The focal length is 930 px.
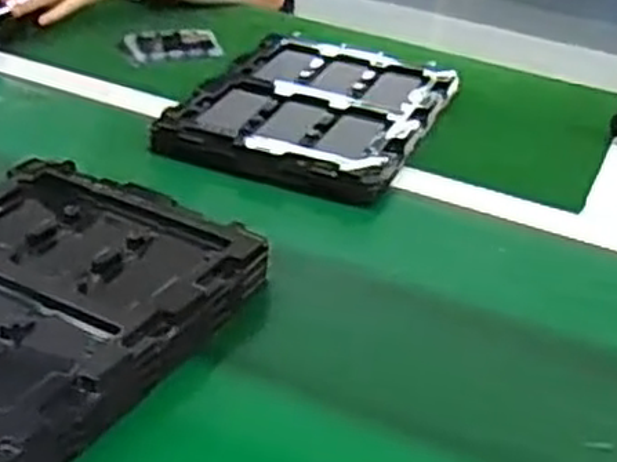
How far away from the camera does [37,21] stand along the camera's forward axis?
102.0 centimetres

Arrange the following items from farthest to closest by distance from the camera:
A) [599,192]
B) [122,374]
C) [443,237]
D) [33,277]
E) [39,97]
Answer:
[39,97] → [599,192] → [443,237] → [33,277] → [122,374]

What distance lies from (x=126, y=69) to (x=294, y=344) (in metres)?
0.446

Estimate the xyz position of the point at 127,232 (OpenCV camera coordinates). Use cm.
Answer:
(-12.8, 0.1, 67.0)

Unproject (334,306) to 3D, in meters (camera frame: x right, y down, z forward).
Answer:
(0.019, 0.056, 0.682)

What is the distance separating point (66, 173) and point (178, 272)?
0.502 ft

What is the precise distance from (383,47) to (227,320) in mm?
481

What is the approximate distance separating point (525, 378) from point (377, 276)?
0.449 ft

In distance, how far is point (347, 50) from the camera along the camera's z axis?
997 millimetres

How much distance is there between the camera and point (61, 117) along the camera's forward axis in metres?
0.886

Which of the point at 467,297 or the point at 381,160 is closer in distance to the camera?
the point at 467,297

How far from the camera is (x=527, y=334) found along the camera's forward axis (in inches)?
25.91

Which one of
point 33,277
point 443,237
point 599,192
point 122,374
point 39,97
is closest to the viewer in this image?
point 122,374

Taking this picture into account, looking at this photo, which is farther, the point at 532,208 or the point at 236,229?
the point at 532,208

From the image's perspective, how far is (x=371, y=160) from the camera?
802mm

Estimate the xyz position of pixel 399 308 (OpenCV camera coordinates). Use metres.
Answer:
(0.067, 0.057, 0.683)

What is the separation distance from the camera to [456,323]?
67.2 cm

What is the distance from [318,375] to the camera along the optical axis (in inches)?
25.31

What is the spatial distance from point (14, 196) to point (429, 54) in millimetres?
495

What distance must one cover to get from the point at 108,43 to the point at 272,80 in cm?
21.0

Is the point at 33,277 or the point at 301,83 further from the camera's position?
the point at 301,83

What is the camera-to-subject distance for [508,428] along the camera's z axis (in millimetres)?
617

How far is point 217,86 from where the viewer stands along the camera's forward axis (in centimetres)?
91.4
